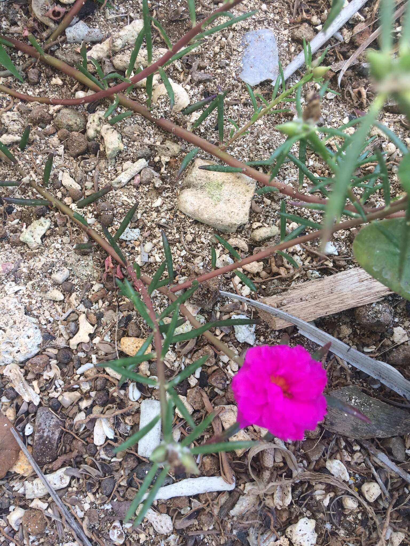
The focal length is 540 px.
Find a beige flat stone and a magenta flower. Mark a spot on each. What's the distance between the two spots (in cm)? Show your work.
Beige flat stone: at (132, 345), depth ~ 22.5 cm
Magenta flower: at (280, 391), depth ~ 16.9 cm
Gap in the image plane ~ 5.4 cm
Depth gap = 22.5 - 16.9 = 5.6 cm
Total distance = sqrt(gap in the image plane**2 + depth gap**2) = sqrt(5.4**2 + 5.6**2) = 7.8 cm
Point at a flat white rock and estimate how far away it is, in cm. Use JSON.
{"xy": [193, 487], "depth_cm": 21.4}
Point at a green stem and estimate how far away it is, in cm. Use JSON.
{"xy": [266, 111], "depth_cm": 21.5}
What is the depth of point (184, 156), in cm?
24.6
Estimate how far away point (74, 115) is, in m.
0.246
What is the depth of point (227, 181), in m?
0.239
